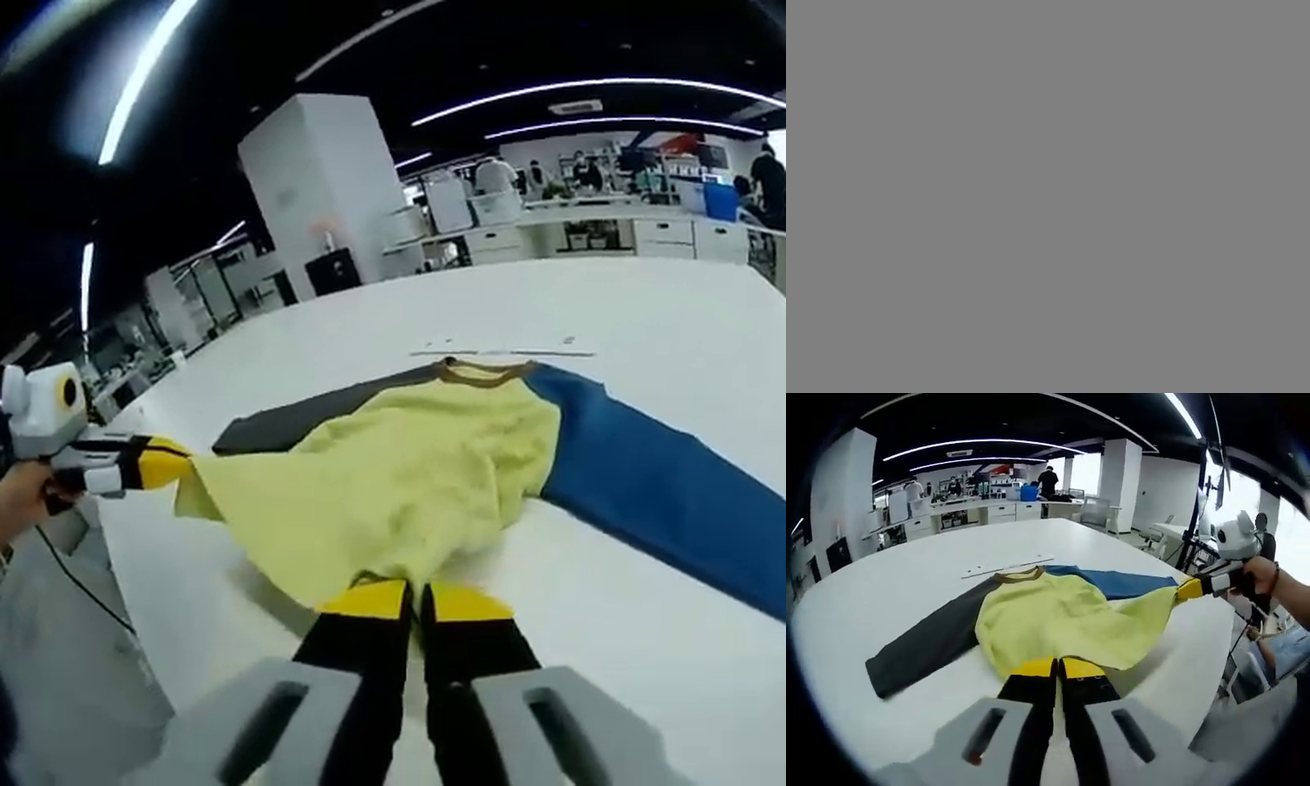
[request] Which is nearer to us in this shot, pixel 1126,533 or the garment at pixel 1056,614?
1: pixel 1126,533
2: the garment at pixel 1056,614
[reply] 2
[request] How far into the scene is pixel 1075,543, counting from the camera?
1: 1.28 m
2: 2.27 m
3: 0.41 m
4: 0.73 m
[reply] 4
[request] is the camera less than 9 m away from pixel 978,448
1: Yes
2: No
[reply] 1
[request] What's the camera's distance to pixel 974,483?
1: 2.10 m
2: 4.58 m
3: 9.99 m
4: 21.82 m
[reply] 2
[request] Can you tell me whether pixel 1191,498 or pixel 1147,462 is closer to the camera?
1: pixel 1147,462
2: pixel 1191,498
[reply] 2
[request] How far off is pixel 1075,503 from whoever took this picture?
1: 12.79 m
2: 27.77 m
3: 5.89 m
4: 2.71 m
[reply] 4
